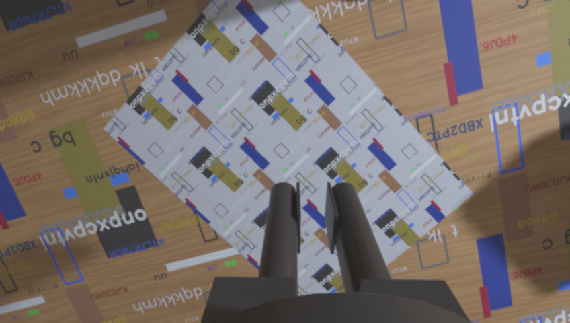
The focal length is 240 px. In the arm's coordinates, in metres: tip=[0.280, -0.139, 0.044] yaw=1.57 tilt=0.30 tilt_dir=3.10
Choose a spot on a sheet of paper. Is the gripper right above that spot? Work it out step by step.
Sheet of paper: pixel (281, 124)
Going straight down, the gripper lands at: (301, 161)
Gap right in the image ≈ -0.019 m
Gap up in the image ≈ 0.036 m
Image right, in the arm's axes = (cos(yaw), sin(yaw)) = (cos(1.57), sin(1.57)) = (0.001, 1.000)
Image up, in the arm's axes = (-sin(yaw), cos(yaw)) = (-1.000, 0.001)
Move = gap right × image right + gap up × image up = -0.019 × (0.001, 1.000) + 0.036 × (-1.000, 0.001) = (-0.036, -0.019) m
Goal = tip + move = (0.280, -0.139) + (-0.036, -0.019) = (0.244, -0.158) m
Length of the move = √((-0.036)² + (-0.019)²) = 0.041 m
Lined up (within 0.02 m)? 0.041 ≥ 0.02, so no
